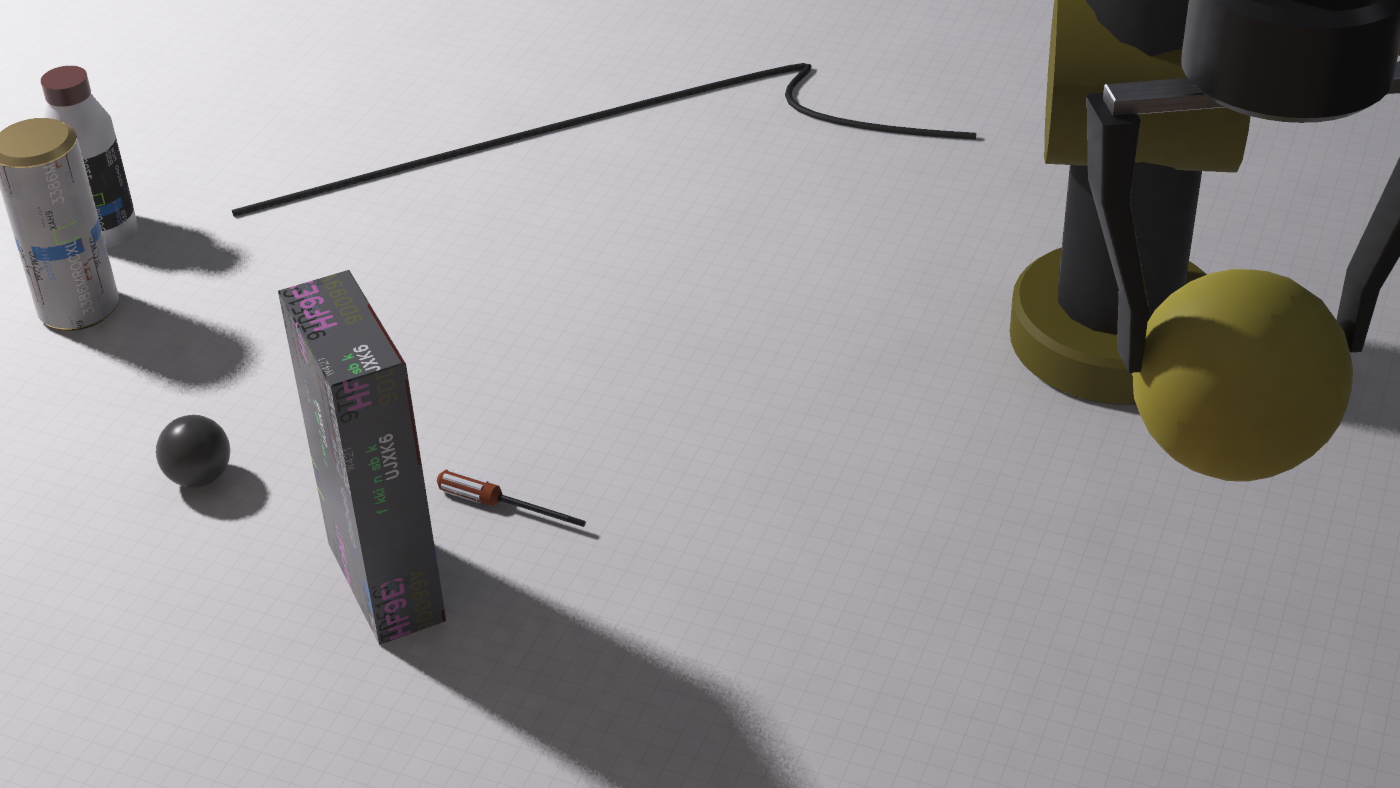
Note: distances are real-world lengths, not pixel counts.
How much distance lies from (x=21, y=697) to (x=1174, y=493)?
0.651 m

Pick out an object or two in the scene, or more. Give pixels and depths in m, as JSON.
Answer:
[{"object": "screwdriver", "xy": [490, 494], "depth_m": 1.205}, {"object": "ball", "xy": [193, 451], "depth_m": 1.206}]

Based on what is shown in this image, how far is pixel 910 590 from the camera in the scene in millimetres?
1151

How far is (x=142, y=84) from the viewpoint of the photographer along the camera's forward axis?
159.0cm

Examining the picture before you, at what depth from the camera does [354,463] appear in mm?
1048

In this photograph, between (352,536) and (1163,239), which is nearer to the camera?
(352,536)

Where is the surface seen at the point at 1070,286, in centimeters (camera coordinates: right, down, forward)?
(22.5, -6.5, 126.5)

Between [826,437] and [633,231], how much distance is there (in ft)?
0.820

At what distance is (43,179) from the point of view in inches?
50.29

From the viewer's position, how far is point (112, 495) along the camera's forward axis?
123.1 centimetres

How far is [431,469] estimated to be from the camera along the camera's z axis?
4.069ft

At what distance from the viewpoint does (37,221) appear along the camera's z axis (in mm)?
1295

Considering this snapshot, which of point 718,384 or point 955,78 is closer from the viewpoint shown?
point 718,384

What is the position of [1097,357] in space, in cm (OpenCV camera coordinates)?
(23.8, -2.2, 124.7)

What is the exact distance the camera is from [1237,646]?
1.111 meters

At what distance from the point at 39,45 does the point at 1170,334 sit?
3.866 feet

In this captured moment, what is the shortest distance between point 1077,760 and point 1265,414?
398 millimetres

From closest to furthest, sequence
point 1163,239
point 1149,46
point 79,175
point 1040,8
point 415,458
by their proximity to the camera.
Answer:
point 415,458 → point 1149,46 → point 1163,239 → point 79,175 → point 1040,8
